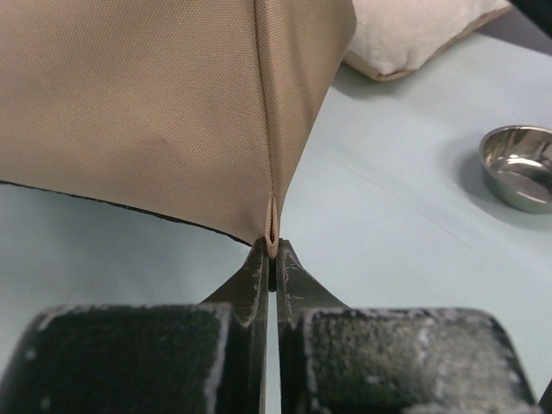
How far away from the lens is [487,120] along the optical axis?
434 millimetres

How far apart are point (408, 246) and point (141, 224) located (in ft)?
0.875

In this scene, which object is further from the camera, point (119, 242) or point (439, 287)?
point (119, 242)

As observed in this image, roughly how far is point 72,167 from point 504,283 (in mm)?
335

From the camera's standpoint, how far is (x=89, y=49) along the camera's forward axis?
0.412 ft

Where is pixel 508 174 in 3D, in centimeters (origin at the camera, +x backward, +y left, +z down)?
(-36.9, -25.4, -3.9)

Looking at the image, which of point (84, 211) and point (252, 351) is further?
point (84, 211)

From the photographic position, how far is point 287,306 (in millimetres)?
79

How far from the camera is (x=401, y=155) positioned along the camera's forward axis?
397mm

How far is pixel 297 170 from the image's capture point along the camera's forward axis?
38.8 centimetres

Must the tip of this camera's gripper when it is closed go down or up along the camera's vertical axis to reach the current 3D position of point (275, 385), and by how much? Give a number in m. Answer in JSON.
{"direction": "down", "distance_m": 0.112}

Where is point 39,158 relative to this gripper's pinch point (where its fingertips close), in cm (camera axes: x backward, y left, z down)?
(-0.3, 10.8, -4.1)

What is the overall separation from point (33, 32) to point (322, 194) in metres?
0.280

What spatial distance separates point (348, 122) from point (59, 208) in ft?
1.166

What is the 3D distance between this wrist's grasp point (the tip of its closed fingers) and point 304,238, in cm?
18.1

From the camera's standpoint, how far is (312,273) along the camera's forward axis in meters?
0.304

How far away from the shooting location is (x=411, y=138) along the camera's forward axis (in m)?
0.416

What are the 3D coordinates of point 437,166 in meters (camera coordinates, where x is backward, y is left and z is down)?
(-0.384, -0.182, -0.050)

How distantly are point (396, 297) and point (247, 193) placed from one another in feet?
0.659

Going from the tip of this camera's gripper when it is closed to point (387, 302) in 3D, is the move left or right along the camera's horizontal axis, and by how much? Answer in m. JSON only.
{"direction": "right", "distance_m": 0.094}

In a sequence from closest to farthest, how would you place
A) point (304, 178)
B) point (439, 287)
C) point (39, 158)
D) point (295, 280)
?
point (295, 280)
point (39, 158)
point (439, 287)
point (304, 178)

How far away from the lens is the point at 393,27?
0.418 metres

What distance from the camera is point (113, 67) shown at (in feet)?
0.422

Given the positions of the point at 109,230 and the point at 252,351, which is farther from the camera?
the point at 109,230

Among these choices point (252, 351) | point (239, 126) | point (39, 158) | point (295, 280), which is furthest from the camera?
point (39, 158)

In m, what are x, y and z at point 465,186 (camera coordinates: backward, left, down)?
(-0.364, -0.203, -0.025)

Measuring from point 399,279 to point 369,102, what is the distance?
10.67 inches
